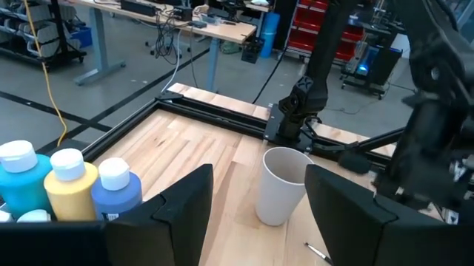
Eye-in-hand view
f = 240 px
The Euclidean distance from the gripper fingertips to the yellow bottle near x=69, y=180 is 0.228 meters.
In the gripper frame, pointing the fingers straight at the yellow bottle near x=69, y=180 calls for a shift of 0.183 meters to the left and 0.071 meters down.
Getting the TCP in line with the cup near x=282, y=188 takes 0.052 meters to the right and 0.135 meters down.
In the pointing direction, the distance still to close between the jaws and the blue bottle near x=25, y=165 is 0.118 meters.
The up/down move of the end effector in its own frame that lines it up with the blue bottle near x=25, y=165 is 0.056 meters down.
